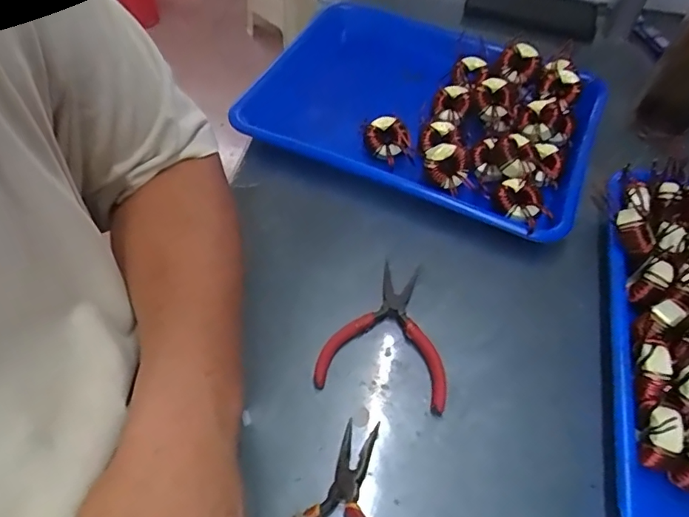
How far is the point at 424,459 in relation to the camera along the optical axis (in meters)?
0.34

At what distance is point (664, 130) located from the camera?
1.649 feet

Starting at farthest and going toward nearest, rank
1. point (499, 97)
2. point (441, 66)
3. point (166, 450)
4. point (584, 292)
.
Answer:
point (441, 66)
point (499, 97)
point (584, 292)
point (166, 450)

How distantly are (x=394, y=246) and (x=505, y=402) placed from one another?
15.0cm

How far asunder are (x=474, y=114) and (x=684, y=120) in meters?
0.20

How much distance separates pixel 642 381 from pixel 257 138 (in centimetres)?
38.0

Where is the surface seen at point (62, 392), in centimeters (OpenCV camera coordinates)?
(-16.6, 7.9, 30.0)

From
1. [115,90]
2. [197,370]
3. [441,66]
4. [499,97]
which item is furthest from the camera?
[441,66]

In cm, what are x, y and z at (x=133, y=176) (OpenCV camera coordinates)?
(-14.8, -5.8, 35.7)

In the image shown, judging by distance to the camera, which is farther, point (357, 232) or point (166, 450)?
point (357, 232)

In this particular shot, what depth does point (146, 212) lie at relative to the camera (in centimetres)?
34.4

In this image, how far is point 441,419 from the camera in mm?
354

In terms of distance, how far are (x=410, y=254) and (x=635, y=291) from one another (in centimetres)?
17.3

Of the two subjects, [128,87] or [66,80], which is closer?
[66,80]

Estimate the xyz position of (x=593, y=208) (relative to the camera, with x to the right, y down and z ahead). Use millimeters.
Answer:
(213, -43, 427)

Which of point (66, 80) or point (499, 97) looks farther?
point (499, 97)

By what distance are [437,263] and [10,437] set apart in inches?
12.07

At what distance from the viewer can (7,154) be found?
24.5cm

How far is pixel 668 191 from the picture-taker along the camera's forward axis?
1.400 feet

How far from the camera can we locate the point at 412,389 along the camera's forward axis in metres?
0.36

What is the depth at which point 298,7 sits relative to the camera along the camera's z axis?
1861 millimetres

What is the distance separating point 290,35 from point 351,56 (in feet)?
4.73

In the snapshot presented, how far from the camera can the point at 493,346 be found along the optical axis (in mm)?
392
